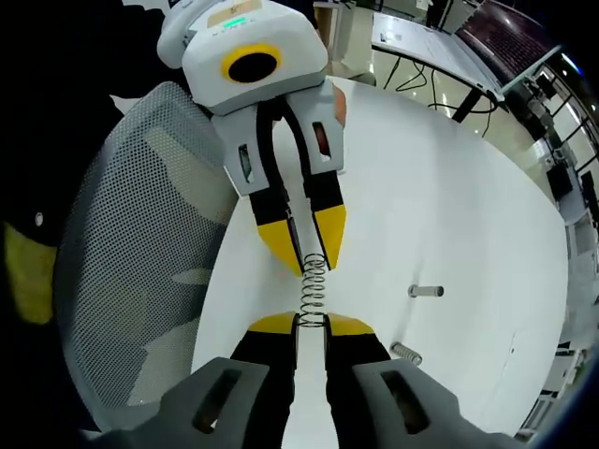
Would you say the spot at pixel (387, 225) sits under 13 cm away from the camera?
no

Is the spot at pixel (241, 259) less than 10 cm out from the lens?
no

If I'm looking through this camera, how far away is the spot at pixel (326, 181)?
12.5 cm

How far is the spot at pixel (421, 131) from the spot at pixel (446, 346)?
37.2 cm

